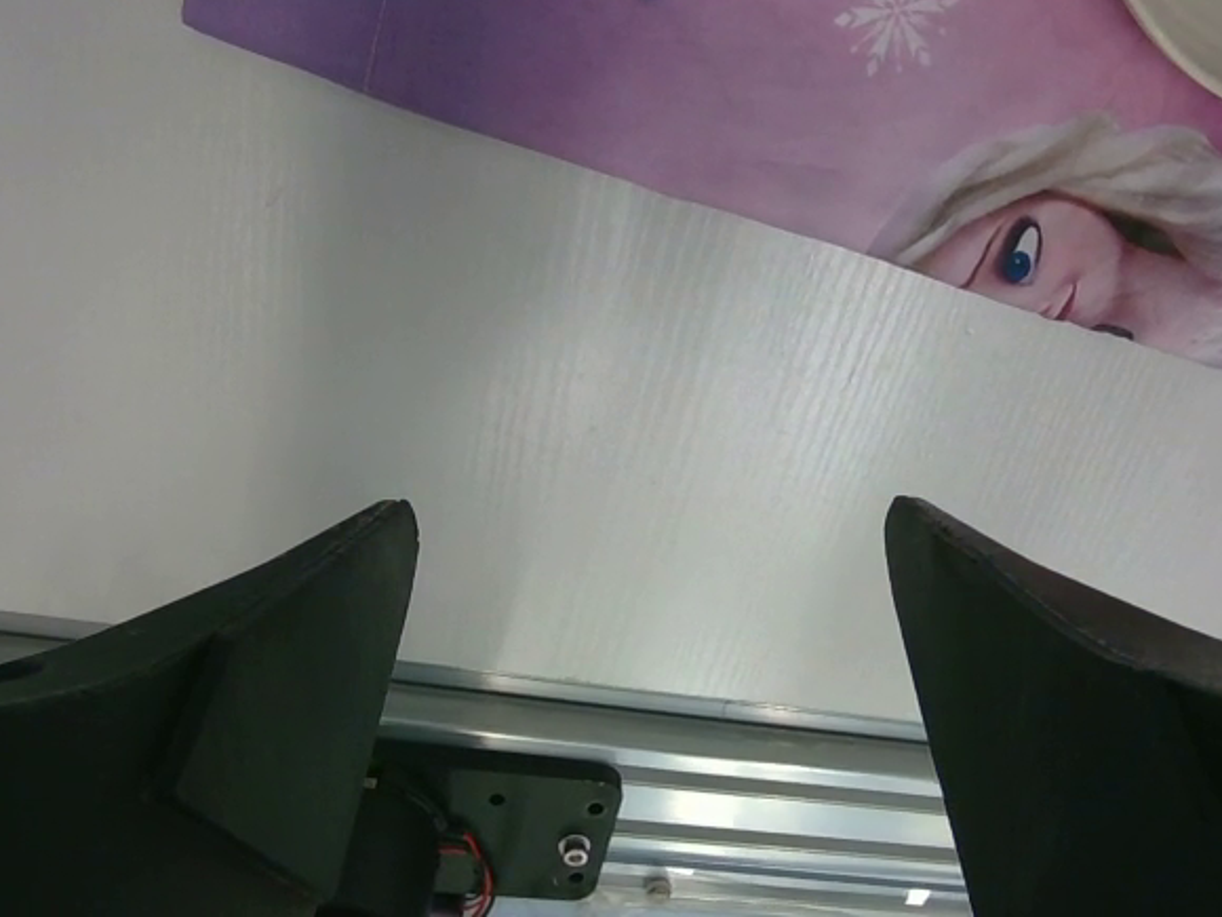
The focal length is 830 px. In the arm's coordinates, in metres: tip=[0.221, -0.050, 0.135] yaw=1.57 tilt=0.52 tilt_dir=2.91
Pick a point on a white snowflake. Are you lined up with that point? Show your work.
White snowflake: pixel (896, 11)
Where the gripper would land: (603, 336)
Offset right in the image ≈ 0.086 m
Offset up in the image ≈ 0.094 m
Image right, in the arm's axes = (cos(yaw), sin(yaw)) = (cos(1.57), sin(1.57)) = (0.001, 1.000)
Image up, in the arm's axes = (-sin(yaw), cos(yaw)) = (-1.000, 0.001)
Move = offset right × image right + offset up × image up = 0.086 × (0.001, 1.000) + 0.094 × (-1.000, 0.001) = (-0.094, 0.086) m
New position = tip + move = (0.221, -0.050) + (-0.094, 0.086) = (0.127, 0.036) m
Distance to move = √((-0.094)² + 0.086²) = 0.127 m
Lined up (within 0.02 m)? 0.127 ≥ 0.02, so no
